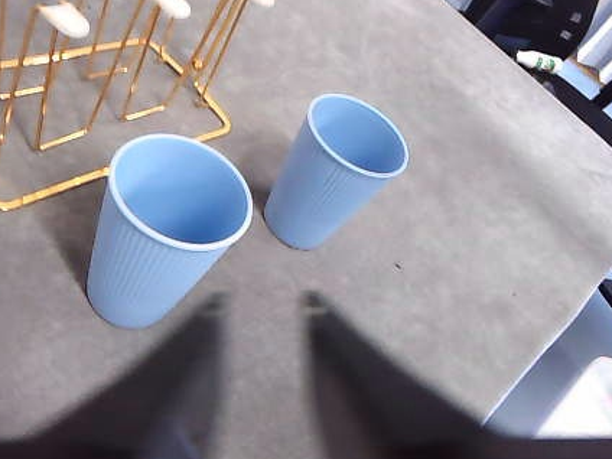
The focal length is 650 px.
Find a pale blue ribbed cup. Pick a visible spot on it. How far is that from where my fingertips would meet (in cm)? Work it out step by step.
Where the fingertips would meet: at (264, 313), depth ≈ 13.3 cm
Pale blue ribbed cup: at (175, 210), depth ≈ 41.9 cm
Ahead = object depth - fingertip depth = 41.9 - 13.3 = 28.6 cm
Right of the fingertips ≈ -5.7 cm
Down from the fingertips ≈ -0.8 cm
Distance = sqrt(ahead^2 + right^2 + down^2) = sqrt(28.6^2 + (-5.7)^2 + (-0.8)^2) = 29.2 cm
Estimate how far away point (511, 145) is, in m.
0.80
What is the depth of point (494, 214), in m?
0.68
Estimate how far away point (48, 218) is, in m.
0.44
